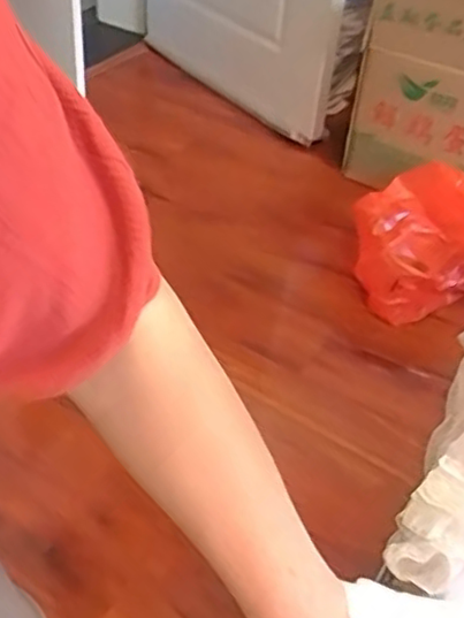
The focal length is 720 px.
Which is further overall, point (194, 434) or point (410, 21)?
point (410, 21)

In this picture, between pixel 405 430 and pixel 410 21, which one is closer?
pixel 405 430

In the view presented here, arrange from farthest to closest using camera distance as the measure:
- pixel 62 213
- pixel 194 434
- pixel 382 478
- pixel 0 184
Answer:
1. pixel 382 478
2. pixel 194 434
3. pixel 62 213
4. pixel 0 184

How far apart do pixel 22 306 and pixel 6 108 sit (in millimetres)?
87

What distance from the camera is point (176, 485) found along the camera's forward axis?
384 mm

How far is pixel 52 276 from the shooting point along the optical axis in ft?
1.004

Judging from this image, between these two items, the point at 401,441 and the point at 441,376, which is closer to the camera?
the point at 401,441

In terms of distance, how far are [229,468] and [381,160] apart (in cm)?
138.2

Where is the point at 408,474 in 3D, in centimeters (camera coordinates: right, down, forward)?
(26.4, 24.8, 111.8)

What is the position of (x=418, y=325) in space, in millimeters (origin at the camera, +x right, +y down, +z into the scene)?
(353, 29, 1391)

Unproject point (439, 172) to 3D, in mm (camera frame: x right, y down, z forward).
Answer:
(399, -266, 1397)

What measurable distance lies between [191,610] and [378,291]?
0.665 meters

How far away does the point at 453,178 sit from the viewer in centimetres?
137.2

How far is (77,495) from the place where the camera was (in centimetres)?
107.9

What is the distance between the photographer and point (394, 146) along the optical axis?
163.7 centimetres

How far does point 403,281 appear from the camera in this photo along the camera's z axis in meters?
1.312

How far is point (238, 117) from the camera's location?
2.007 metres

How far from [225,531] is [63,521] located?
71.1cm

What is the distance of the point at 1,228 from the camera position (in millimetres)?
282

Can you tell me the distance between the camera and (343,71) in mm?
1963

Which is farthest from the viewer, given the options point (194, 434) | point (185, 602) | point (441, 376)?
point (441, 376)

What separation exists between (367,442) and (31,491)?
51.9cm

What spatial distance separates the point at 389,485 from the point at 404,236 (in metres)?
0.464
